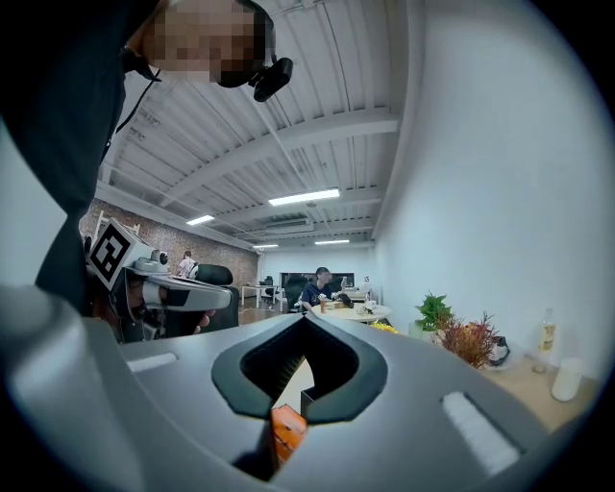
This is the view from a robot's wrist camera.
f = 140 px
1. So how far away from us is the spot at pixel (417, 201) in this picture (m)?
approximately 1.49 m
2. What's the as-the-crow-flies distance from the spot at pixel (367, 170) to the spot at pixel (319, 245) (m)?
approximately 3.20 m
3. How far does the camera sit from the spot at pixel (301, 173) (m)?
approximately 2.62 m
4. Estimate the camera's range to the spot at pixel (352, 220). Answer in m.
approximately 4.59 m
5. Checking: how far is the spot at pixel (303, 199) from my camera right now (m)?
approximately 2.31 m
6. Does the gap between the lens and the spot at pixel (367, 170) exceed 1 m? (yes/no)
yes
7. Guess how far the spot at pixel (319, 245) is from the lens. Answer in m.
approximately 5.23 m
